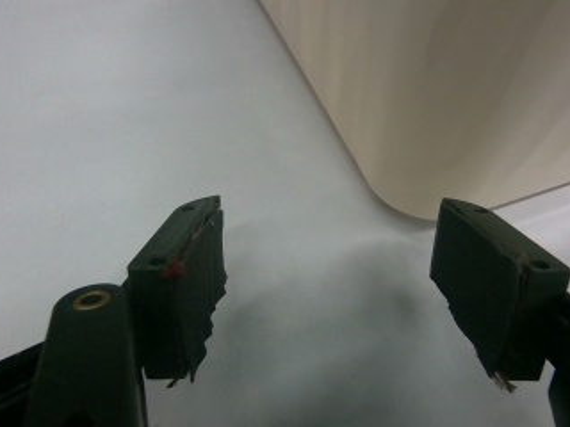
Q1. Depth check: which is nearer the camera, the spot at (218,324) or the spot at (284,196)?
A1. The spot at (218,324).

Q2. Does the tray wall at pixel (469,98) fall at a range of less than 4.8 inches from the camera?
A2. Yes.

Q3. Which has the lower depth value, the spot at (43,287) or the spot at (2,73)?
A3. The spot at (43,287).

Q4. Which of the two, the spot at (9,73) or the spot at (366,230), is further from the camera?
A4. The spot at (9,73).

Q5. What distance is there between the tray wall at pixel (469,98) and the spot at (43,287)? In inches, please.
A5. Approximately 5.3 inches.

Q6. i need the depth for the spot at (84,255)
In inches, please.
A6. Approximately 5.1 inches.

Q7. dist the spot at (284,196) to the spot at (2,73)? In inches, please.
A7. Approximately 6.1 inches.

